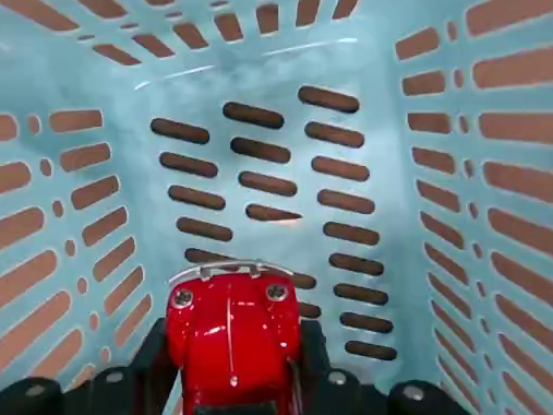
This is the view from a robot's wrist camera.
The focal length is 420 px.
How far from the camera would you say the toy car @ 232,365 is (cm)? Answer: The distance from the camera to the toy car @ 232,365 comes out to 12.8 cm.
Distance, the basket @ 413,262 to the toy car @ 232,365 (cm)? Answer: In the real scene, the basket @ 413,262 and the toy car @ 232,365 are separated by 17.9 cm, point to point.
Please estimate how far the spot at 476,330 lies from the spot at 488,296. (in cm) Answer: A straight line from the spot at 476,330 to the spot at 488,296 would be 2.8 cm long.
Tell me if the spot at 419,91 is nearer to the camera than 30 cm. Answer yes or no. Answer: yes
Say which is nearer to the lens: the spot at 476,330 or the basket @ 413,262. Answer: Of the basket @ 413,262 and the spot at 476,330, the one nearer the lens is the spot at 476,330.
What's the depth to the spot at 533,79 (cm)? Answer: The scene depth at the spot at 533,79 is 13.4 cm.
